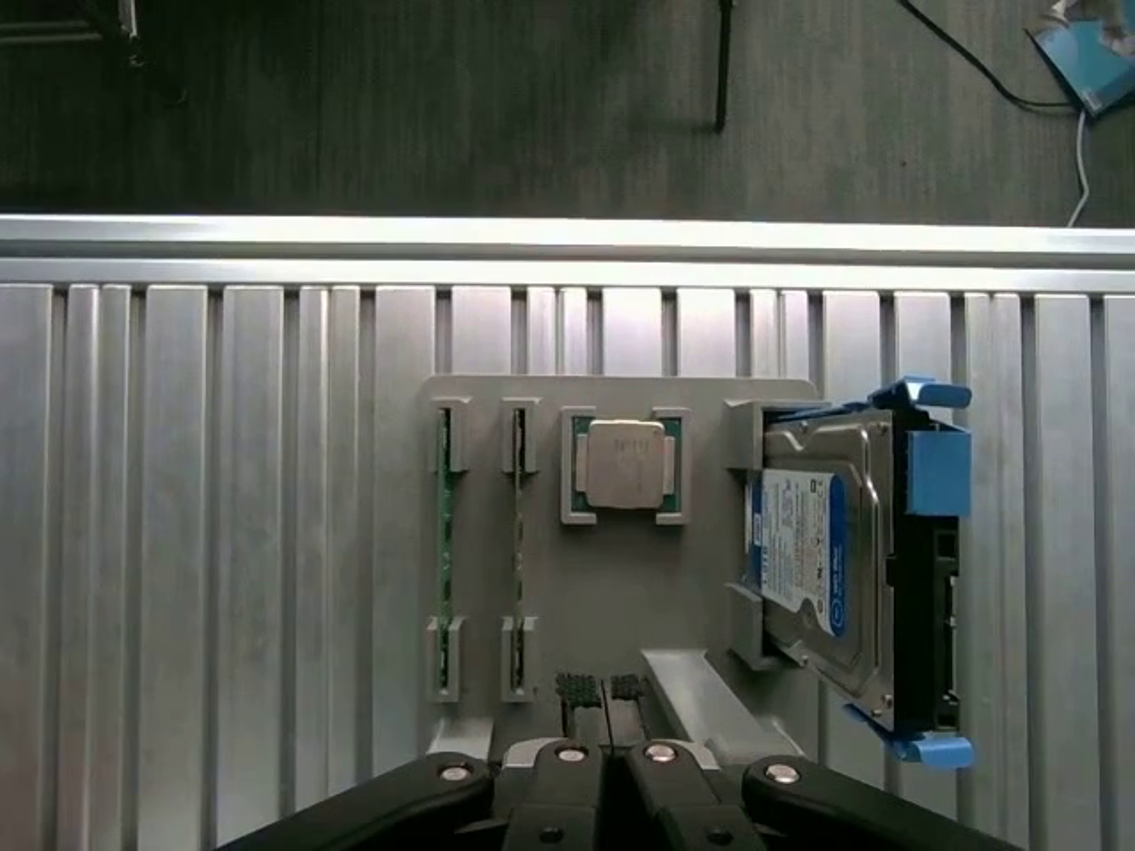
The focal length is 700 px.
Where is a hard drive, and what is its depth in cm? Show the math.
Position in the image: (853, 571)
Edges: (852, 412), (852, 704)
Size in pixels = 704 − 412 = 292 px
Real size ≈ 10.1 cm
Distance from the camera = focal length × real size ÷ size in pixels = 700 × 10.1 ÷ 292 = 24.2 cm
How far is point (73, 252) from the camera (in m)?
0.361
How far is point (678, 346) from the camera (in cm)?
37.3
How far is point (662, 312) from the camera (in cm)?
37.5
